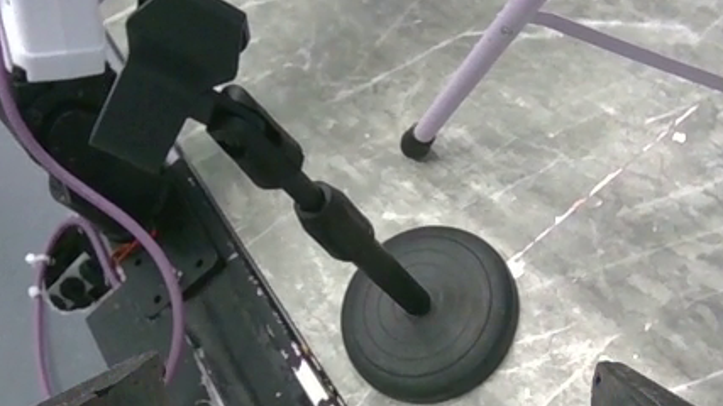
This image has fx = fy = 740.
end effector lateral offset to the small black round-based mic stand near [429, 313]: 2 cm right
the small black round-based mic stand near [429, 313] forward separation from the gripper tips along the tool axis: 18 cm
